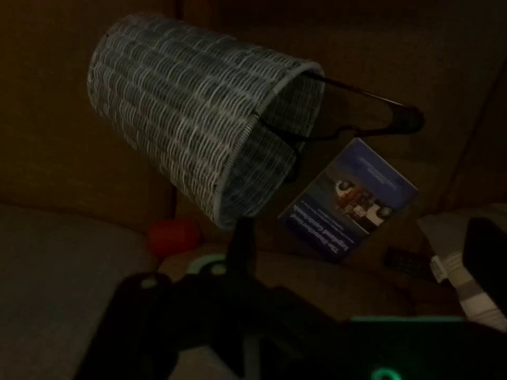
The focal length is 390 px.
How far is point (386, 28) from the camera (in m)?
0.63
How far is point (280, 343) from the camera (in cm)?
8.4
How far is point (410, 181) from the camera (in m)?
0.71
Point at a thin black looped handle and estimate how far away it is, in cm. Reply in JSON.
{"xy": [406, 120], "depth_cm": 60.7}
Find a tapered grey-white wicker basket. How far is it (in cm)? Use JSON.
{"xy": [203, 113], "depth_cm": 50.2}
